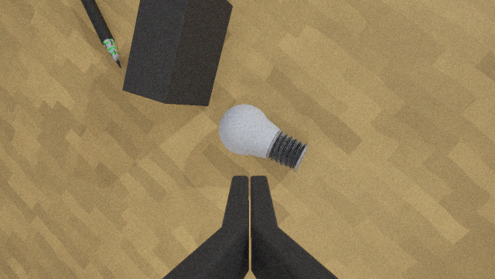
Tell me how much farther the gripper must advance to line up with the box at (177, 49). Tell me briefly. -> 0.113 m more.
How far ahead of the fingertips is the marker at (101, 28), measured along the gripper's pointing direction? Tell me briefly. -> 0.214 m forward.
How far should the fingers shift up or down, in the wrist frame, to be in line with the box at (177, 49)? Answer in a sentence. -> I'd say 0.041 m up.
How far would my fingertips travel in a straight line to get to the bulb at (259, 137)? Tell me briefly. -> Something like 0.112 m.
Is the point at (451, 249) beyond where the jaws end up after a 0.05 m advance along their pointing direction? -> yes
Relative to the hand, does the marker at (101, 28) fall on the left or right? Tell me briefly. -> From what I can see, left.
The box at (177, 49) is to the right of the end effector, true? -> no
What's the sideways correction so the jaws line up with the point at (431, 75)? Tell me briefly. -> Roughly 0.136 m to the right for the point at (431, 75).
